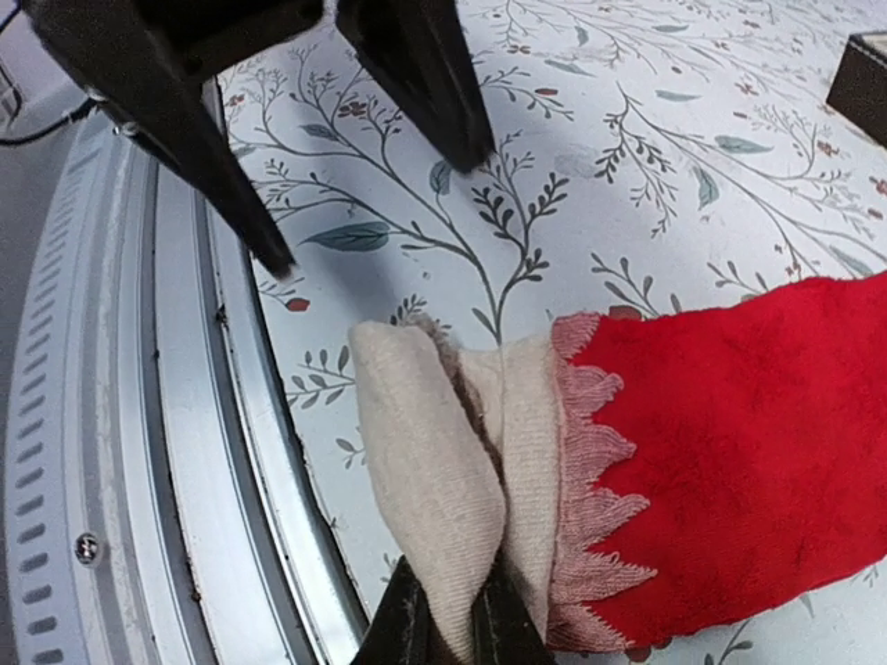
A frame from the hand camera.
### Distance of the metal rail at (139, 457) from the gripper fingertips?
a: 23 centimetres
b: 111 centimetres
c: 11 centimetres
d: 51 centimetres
c: 11 centimetres

